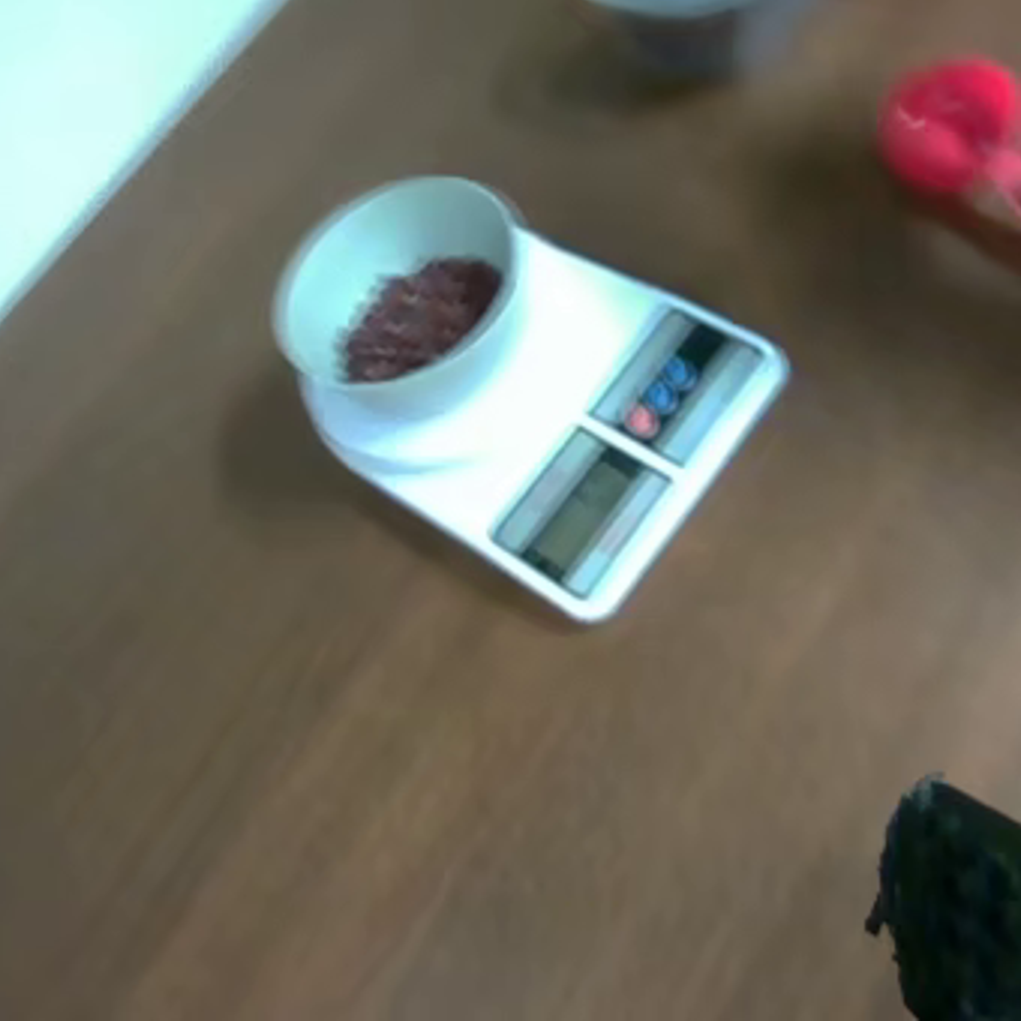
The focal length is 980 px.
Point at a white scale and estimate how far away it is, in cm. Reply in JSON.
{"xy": [560, 469], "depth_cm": 44.3}
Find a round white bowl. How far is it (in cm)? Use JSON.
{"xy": [427, 220], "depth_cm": 48.6}
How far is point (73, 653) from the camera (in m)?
0.525
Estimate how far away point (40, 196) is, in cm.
69.5
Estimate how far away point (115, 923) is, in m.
0.439
